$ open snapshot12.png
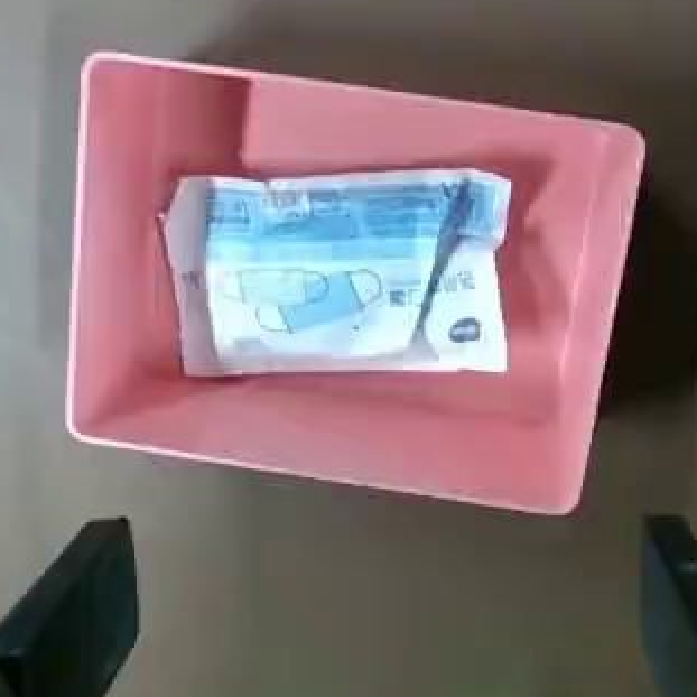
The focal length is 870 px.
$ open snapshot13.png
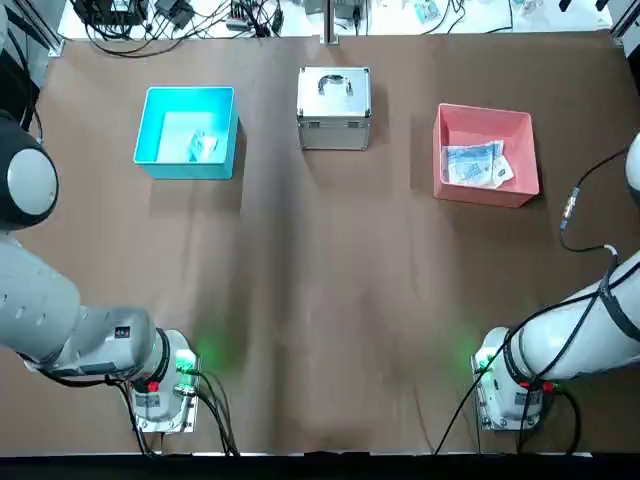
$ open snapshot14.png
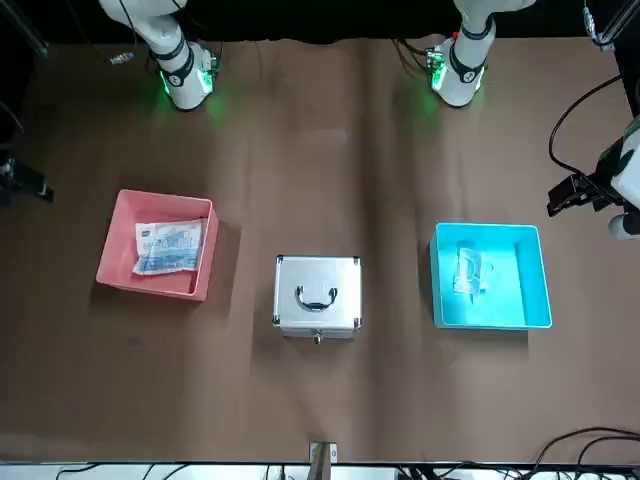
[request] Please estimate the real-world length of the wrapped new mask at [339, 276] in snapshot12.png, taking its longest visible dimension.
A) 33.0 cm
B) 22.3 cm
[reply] B
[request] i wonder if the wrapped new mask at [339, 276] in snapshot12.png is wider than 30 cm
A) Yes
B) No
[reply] B
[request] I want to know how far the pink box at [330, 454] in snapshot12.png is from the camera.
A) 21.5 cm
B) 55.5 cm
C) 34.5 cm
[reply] B
